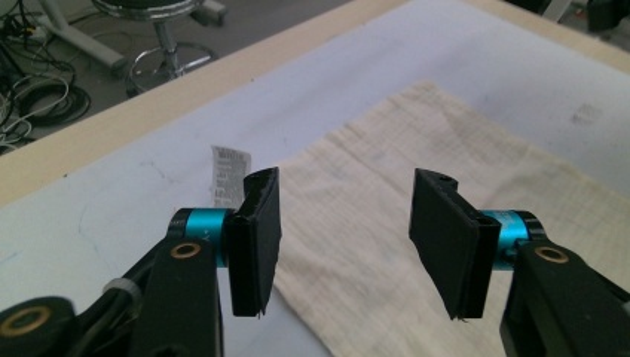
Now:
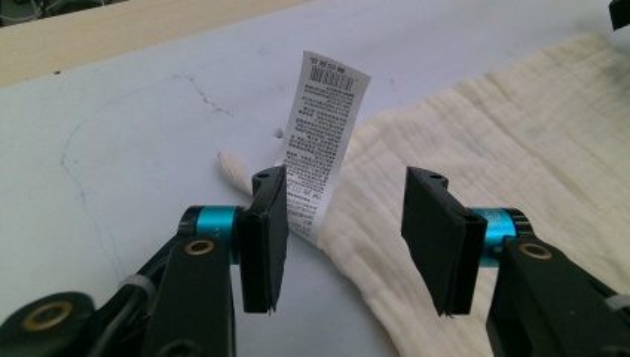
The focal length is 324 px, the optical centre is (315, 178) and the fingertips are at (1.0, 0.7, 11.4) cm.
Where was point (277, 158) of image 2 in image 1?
[211, 203]
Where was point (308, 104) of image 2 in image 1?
[221, 171]
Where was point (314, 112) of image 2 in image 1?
[225, 175]
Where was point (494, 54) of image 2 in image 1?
[353, 107]
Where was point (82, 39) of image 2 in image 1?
[75, 147]
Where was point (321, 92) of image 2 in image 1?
[227, 163]
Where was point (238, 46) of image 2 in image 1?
[181, 134]
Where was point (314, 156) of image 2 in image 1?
[231, 200]
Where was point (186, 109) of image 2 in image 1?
[151, 184]
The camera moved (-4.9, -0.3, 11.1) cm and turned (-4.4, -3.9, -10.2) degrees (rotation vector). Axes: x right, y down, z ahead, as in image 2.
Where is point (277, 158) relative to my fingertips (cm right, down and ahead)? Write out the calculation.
In image 1: (211, 203)
Lens distortion: small
With the camera's turn undone = (211, 203) rotated by (4.4, 3.9, 10.2) degrees = (234, 161)
Shift in x = 234 - 277 = -43 px
Pixels from centre = 234 - 315 = -81 px
Depth = (focal length · move right - pixels from centre · move ahead) / shift = (324 · (-4.9) - (-81) · 11.1) / (-43) = (-1587.6 - (-899.1)) / (-43) = -688.5 / (-43) = 16.0 cm
Right of the camera = (x - centre x) · depth / focal length = (277 - 315) · 16.0 / 324 = -1.9 cm
Down from the camera = (y - centre y) · depth / focal length = (158 - 178) · 16.0 / 324 = -1.0 cm
From the fingertips = (right, down, depth) - fingertips = (-1.9, -1.0, 16.0) - (1.0, 0.7, 11.4) = (-2.9, -1.7, 4.6) cm
Between the fingers? no
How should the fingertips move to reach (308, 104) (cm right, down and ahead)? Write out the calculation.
In image 1: (221, 171)
Lens distortion: small
With the camera's turn undone = (221, 171) rotated by (4.4, 3.9, 10.2) degrees = (249, 132)
Shift in x = 249 - 308 = -59 px
Pixels from centre = 249 - 315 = -66 px
Depth = (focal length · move right - pixels from centre · move ahead) / shift = (324 · (-4.9) - (-66) · 11.1) / (-59) = (-1587.6 - (-732.6)) / (-59) = -855 / (-59) = 14.5 cm
Right of the camera = (x - centre x) · depth / focal length = (308 - 315) · 14.5 / 324 = -0.3 cm
Down from the camera = (y - centre y) · depth / focal length = (104 - 178) · 14.5 / 324 = -3.3 cm
From the fingertips = (right, down, depth) - fingertips = (-0.3, -3.3, 14.5) - (1.0, 0.7, 11.4) = (-1.3, -4.0, 3.1) cm
Between the fingers? no
